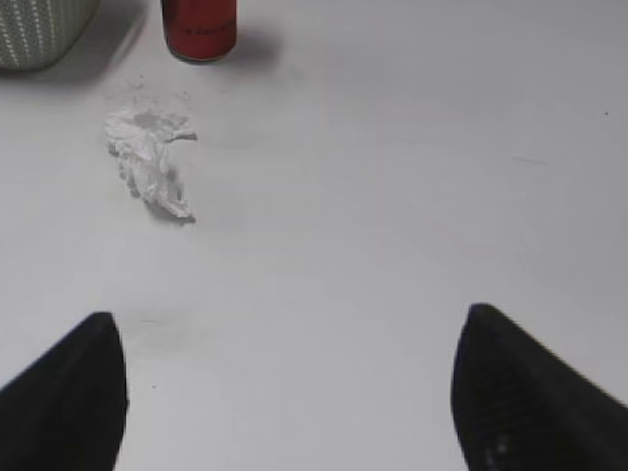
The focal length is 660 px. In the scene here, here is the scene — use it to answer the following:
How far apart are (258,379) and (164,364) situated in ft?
0.16

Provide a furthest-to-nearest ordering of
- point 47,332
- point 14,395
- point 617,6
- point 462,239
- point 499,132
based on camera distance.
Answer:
point 617,6 → point 499,132 → point 462,239 → point 47,332 → point 14,395

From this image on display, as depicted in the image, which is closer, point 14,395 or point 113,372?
point 14,395

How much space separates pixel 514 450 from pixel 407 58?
445 mm

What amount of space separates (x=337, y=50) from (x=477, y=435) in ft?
1.42

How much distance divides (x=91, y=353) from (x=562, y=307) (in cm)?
33.1

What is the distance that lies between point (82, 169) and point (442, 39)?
0.30 meters

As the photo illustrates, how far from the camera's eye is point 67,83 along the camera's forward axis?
1.501 feet

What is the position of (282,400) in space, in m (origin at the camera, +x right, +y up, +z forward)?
(-0.016, -0.083, 0.332)

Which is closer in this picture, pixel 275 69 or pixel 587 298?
pixel 587 298

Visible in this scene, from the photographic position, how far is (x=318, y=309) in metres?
0.36

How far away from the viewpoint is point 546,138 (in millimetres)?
465

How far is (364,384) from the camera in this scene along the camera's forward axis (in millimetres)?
340

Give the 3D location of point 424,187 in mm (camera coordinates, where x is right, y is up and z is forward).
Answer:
(72, 31, 427)

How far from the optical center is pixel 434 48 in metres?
0.52

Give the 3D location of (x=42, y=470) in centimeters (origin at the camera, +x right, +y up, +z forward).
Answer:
(-3.4, -2.9, 8.3)

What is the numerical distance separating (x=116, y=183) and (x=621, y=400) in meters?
0.31

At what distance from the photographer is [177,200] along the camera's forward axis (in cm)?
39.5

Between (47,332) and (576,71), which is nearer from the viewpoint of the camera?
(47,332)

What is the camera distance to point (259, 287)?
1.214ft

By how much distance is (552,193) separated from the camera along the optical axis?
1.421ft

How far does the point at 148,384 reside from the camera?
33.0 cm

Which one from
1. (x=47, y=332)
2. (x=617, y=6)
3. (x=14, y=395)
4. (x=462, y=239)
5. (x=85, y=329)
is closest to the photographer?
(x=14, y=395)
